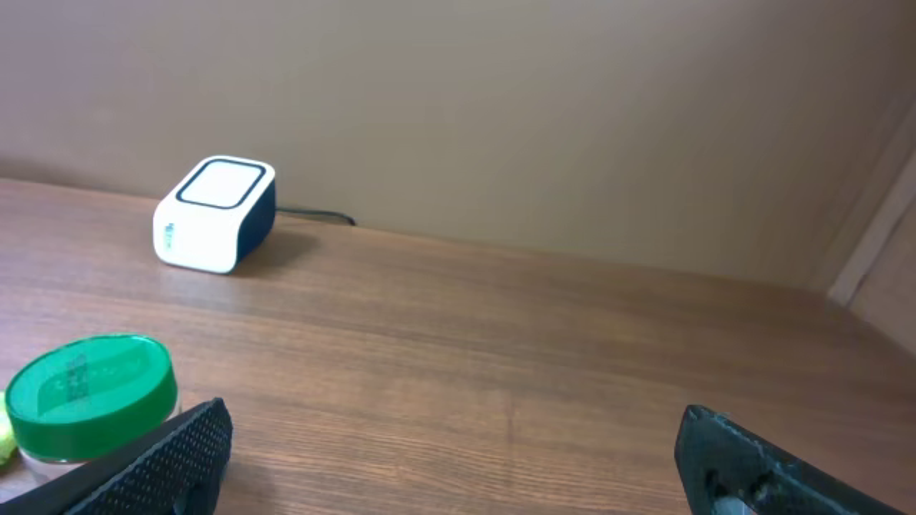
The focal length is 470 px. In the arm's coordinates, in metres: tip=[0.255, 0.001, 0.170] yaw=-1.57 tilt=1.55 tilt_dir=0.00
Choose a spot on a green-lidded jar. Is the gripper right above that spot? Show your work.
Green-lidded jar: at (93, 394)
Spot straight below the gripper: below the picture
Error right in the picture ≈ -0.154 m
Error up in the picture ≈ 0.091 m
Picture right, in the arm's axes = (cos(yaw), sin(yaw)) = (cos(-1.57), sin(-1.57)) = (0.001, -1.000)
Picture up, in the arm's axes = (-sin(yaw), cos(yaw)) = (1.000, 0.001)
Move = error right * picture right + error up * picture up = -0.154 * (0.001, -1.000) + 0.091 * (1.000, 0.001) = (0.091, 0.154) m
Goal = tip + move = (0.255, 0.001) + (0.091, 0.154) = (0.346, 0.155) m
Length of the move = sqrt(0.091^2 + 0.154^2) = 0.179 m
Lined up (within 0.02 m)? 0.179 >= 0.02, so no
